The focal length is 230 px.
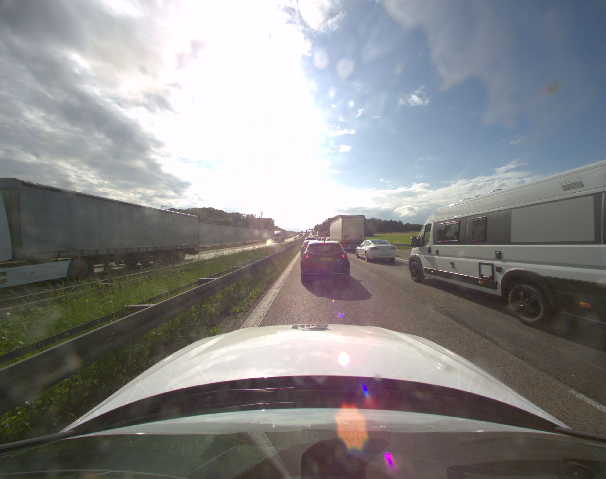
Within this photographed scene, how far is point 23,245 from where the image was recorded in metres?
8.44

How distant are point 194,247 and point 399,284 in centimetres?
1912

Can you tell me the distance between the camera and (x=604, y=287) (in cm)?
278

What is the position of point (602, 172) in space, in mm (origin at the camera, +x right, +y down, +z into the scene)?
(3809, -831, 2921)

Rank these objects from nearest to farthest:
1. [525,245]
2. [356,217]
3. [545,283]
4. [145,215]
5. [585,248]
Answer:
[585,248] < [545,283] < [525,245] < [145,215] < [356,217]

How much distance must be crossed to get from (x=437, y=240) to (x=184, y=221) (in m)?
19.3

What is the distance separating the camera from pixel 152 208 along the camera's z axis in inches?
610

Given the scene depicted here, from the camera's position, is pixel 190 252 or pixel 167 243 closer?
pixel 167 243

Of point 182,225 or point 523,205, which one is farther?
point 182,225

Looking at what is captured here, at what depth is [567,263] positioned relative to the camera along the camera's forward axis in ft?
10.6

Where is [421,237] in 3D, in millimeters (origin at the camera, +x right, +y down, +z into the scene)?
(3815, -9, 7590)

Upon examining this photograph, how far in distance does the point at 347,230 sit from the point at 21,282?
74.1 feet

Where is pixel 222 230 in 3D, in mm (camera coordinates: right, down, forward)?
(-24257, -2244, 64699)

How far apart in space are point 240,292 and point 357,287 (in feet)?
11.4

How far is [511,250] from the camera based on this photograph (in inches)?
163

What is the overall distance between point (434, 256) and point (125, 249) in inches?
613

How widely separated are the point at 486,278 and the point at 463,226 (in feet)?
4.42

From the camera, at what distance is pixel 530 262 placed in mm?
3795

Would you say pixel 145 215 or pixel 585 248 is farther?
pixel 145 215

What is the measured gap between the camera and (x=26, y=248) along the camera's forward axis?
8.56m

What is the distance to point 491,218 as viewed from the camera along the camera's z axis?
15.3 ft

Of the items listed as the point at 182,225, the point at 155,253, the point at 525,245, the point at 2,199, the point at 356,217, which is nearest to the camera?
the point at 525,245

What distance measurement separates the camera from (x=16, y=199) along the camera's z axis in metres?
8.28
